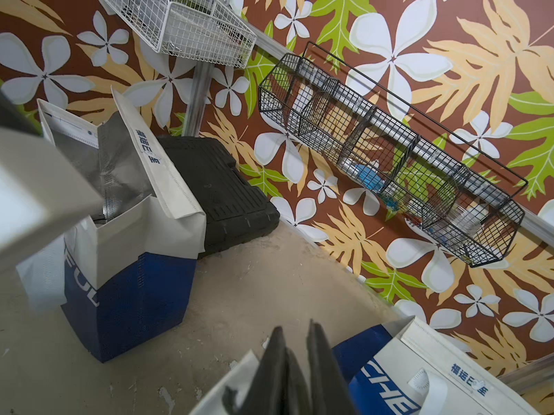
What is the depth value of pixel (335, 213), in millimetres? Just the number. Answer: 696
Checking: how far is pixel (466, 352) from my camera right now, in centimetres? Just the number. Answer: 63.2
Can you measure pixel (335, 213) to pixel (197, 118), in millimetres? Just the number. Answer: 550
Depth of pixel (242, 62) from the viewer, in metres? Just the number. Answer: 0.618
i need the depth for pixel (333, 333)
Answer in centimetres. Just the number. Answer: 52.6
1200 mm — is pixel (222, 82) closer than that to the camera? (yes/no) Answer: yes
